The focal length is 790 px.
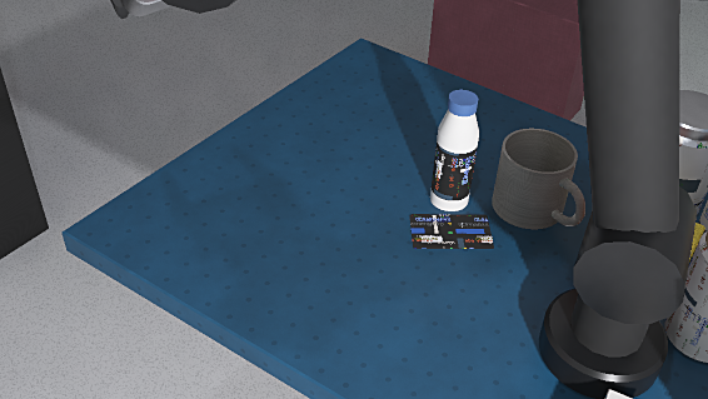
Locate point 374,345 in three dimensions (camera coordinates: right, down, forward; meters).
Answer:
(0.019, 0.134, 0.720)

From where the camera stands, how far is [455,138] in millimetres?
805

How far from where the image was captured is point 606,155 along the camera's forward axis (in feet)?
1.83

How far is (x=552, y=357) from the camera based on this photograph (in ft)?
2.25

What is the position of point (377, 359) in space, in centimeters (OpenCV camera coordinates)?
(2.1, 14.4, 70.8)

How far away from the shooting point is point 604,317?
0.63m

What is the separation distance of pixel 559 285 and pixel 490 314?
0.280 feet

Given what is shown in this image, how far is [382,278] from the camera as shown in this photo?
0.79m

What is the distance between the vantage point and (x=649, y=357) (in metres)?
0.67

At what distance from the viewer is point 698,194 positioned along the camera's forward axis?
0.83 meters

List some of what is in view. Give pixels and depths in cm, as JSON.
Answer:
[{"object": "card", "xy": [450, 232], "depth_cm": 83.9}]

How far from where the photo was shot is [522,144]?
2.846 feet
